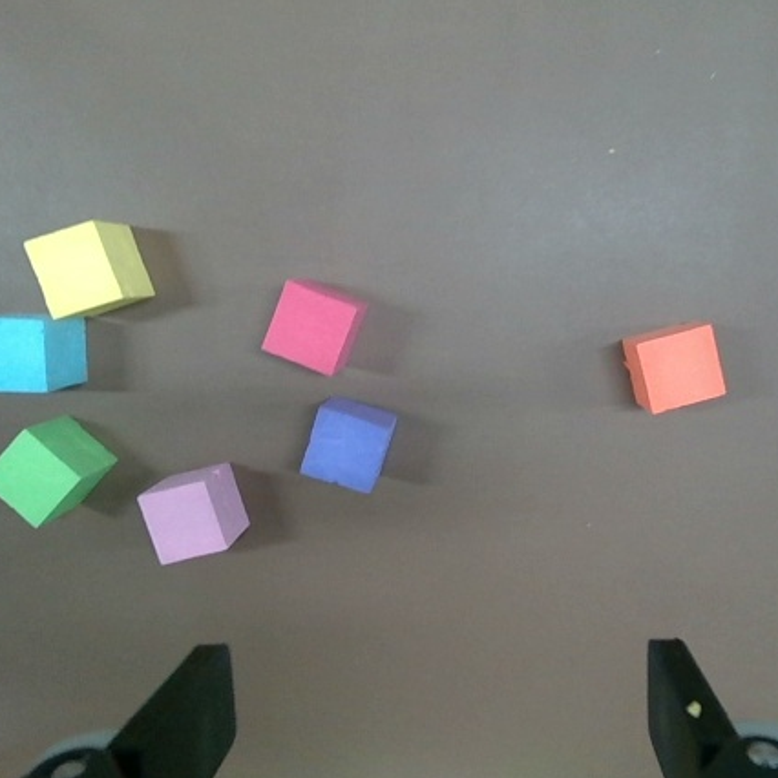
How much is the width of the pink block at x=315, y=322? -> 6.5 cm
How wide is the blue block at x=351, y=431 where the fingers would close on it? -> 6.2 cm
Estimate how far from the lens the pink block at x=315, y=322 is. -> 55.8 cm
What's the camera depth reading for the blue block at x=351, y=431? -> 57.3 cm
